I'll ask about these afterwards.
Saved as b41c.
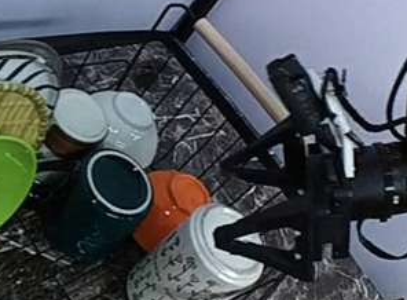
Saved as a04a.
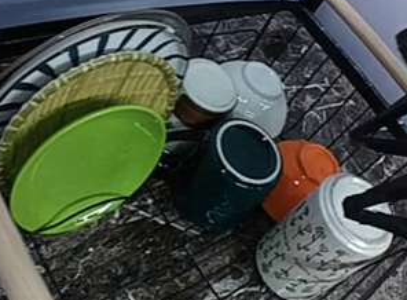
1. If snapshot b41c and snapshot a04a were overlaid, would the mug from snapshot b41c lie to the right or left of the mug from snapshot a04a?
Left.
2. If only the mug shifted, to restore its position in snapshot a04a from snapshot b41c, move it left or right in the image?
Right.
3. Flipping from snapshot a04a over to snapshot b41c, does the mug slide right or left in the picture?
Left.
